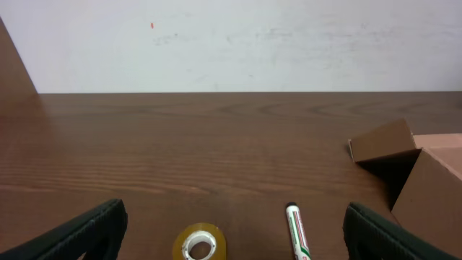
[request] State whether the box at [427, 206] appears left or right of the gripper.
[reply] That's right.
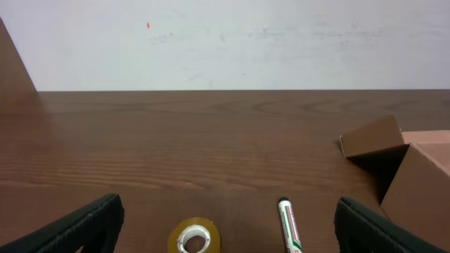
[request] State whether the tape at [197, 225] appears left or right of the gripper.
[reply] That's left.
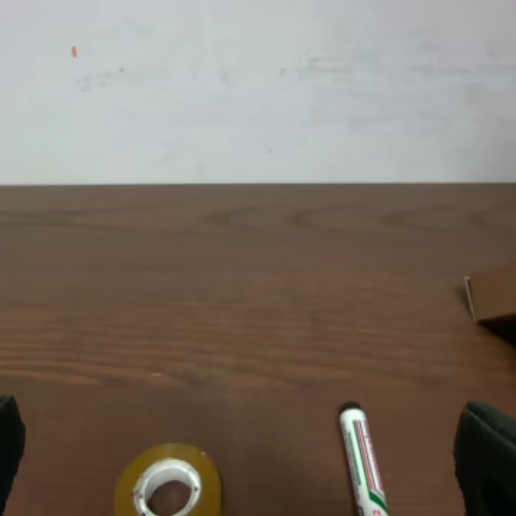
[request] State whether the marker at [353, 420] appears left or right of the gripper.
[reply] That's right.
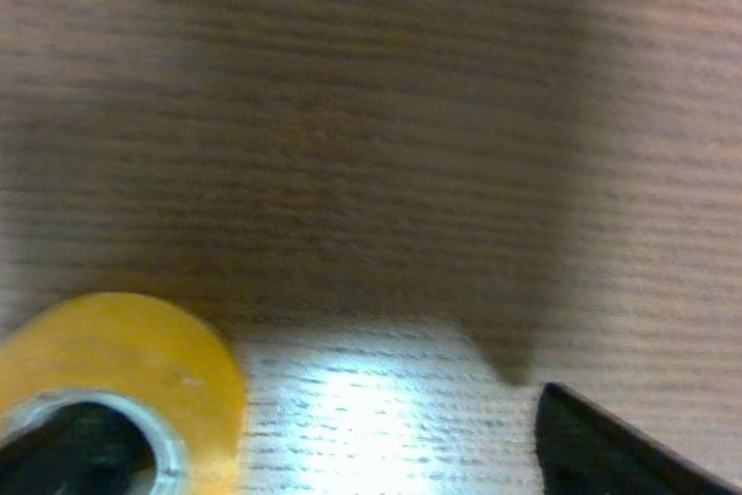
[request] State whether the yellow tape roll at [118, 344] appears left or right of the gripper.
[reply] That's left.
